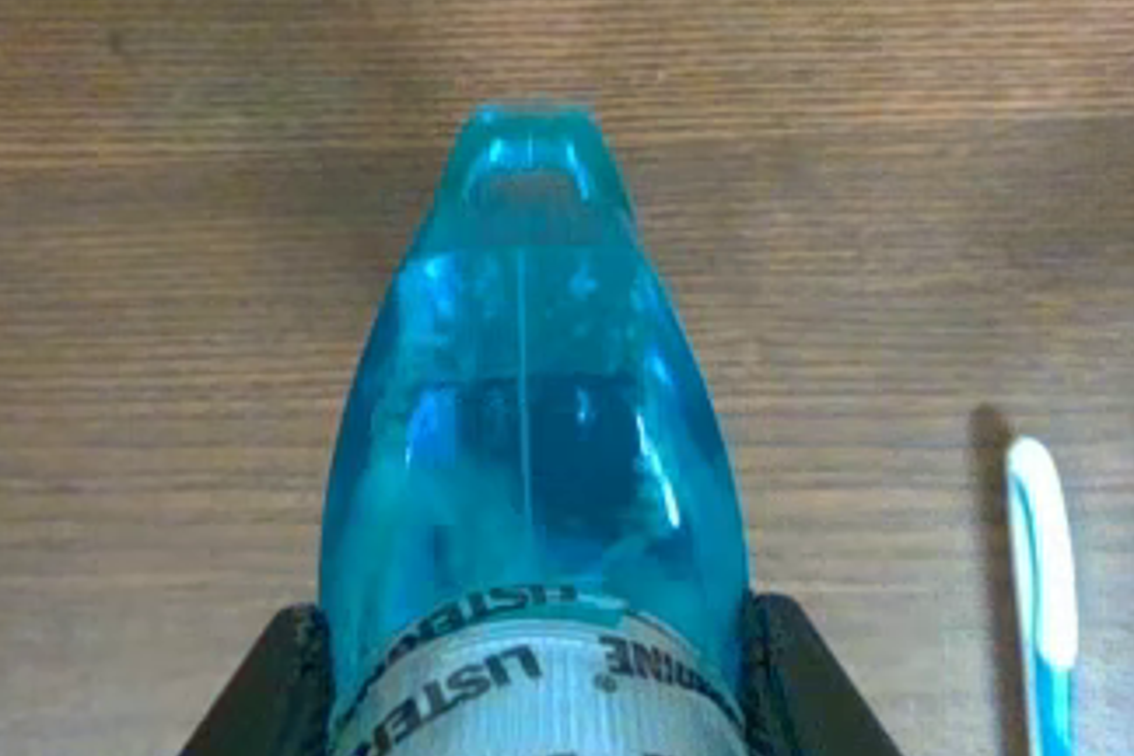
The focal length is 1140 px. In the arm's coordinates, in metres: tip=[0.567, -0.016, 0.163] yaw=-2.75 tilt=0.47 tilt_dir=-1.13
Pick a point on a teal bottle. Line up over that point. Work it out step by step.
Teal bottle: at (533, 470)
Where the gripper would land: (537, 663)
Gap right in the image ~ 0.000 m
Gap up in the image ~ 0.016 m
Image right, in the arm's axes = (cos(yaw), sin(yaw)) = (cos(-2.75), sin(-2.75)) = (-0.924, -0.382)
Image up, in the arm's axes = (-sin(yaw), cos(yaw)) = (0.382, -0.924)
Move = gap right * image right + gap up * image up = 0.000 * (-0.924, -0.382) + 0.016 * (0.382, -0.924) = (0.006, -0.015) m
New position = tip + move = (0.567, -0.016) + (0.006, -0.015) = (0.573, -0.031) m
Length of the move = sqrt(0.006**2 + (-0.015)**2) = 0.016 m
Already lined up (within 0.02 m)? 0.016 < 0.02, so yes
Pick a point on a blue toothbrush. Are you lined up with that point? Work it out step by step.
Blue toothbrush: at (1030, 474)
Where the gripper would land: (537, 663)
Gap right in the image ~ 0.105 m
Gap up in the image ~ -0.011 m (measured parallel to the ground, though from here the point appears above the landing spot)
Image right, in the arm's axes = (cos(yaw), sin(yaw)) = (cos(-2.75), sin(-2.75)) = (-0.924, -0.382)
Image up, in the arm's axes = (-sin(yaw), cos(yaw)) = (0.382, -0.924)
Move = gap right * image right + gap up * image up = 0.105 * (-0.924, -0.382) + (-0.011) * (0.382, -0.924) = (-0.101, -0.030) m
New position = tip + move = (0.567, -0.016) + (-0.101, -0.030) = (0.466, -0.046) m
Length of the move = sqrt((-0.101)**2 + (-0.030)**2) = 0.105 m
Lined up (within 0.02 m)? 0.105 >= 0.02, so no
